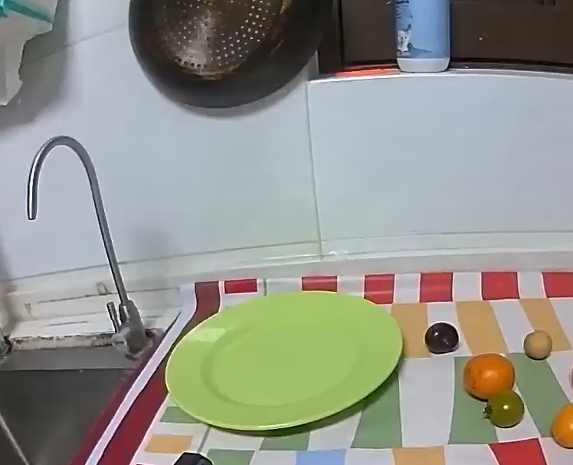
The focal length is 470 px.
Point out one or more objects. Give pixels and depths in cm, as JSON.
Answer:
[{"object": "pump bottle", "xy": [422, 5], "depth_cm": 44.6}, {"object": "empty green plate", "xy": [284, 361], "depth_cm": 41.9}]

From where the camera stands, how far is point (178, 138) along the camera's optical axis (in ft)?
1.76

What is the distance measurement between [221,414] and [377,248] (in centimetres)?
27.7

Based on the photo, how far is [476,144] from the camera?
47.6 centimetres

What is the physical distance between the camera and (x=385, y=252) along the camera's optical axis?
1.743 feet

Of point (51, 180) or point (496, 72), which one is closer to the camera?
point (496, 72)

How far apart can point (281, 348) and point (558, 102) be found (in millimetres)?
392

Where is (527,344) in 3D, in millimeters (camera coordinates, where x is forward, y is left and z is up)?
(361, -208, -95)

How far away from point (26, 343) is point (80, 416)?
23.2 centimetres

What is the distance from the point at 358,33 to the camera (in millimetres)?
526

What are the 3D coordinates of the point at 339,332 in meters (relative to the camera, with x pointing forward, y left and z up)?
(0.445, -0.051, -0.096)

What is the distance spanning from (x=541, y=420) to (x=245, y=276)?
0.37 meters

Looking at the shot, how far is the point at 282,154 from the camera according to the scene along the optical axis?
1.709ft

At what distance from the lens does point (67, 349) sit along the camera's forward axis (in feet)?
1.86

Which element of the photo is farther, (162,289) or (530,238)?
(162,289)

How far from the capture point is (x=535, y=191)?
47.7 cm

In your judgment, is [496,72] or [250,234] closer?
[496,72]

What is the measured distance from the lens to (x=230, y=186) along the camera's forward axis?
0.55 metres
